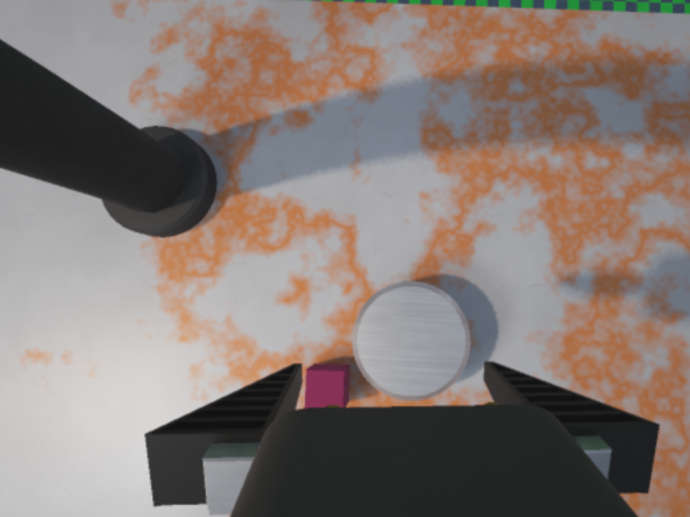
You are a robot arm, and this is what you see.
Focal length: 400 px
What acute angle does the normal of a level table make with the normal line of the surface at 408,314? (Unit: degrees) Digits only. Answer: 0
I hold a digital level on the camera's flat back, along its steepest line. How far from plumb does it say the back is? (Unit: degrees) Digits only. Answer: 79
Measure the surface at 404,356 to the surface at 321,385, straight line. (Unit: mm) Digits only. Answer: 64
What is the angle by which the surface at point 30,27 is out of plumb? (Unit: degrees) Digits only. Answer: 90
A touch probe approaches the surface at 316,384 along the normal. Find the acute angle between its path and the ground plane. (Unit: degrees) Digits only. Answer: 90
